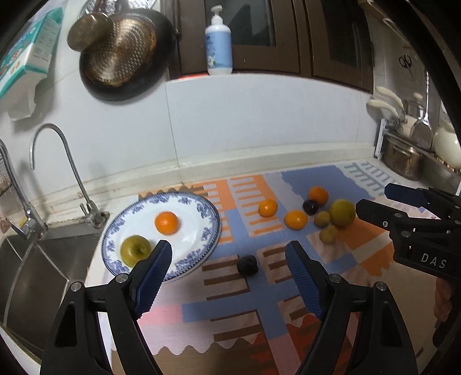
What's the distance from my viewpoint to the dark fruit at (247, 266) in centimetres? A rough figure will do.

20 centimeters

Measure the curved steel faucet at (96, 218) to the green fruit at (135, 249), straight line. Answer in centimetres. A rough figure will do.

22 centimeters

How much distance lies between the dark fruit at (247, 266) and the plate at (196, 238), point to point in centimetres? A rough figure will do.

10 centimeters

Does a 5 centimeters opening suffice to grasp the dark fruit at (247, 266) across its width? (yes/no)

yes

